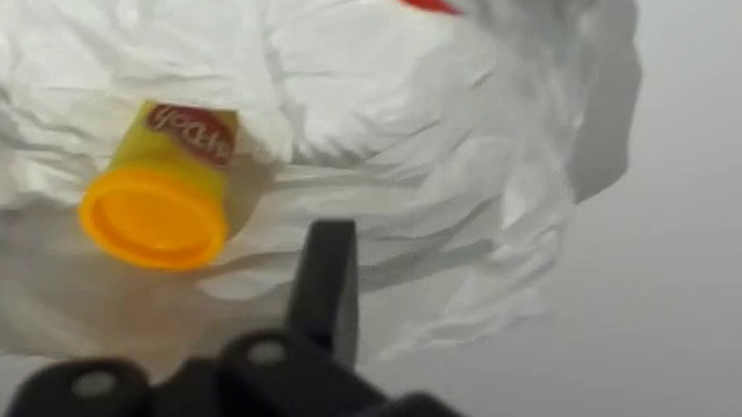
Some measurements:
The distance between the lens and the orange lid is 14 inches.
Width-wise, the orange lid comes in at 2 inches.
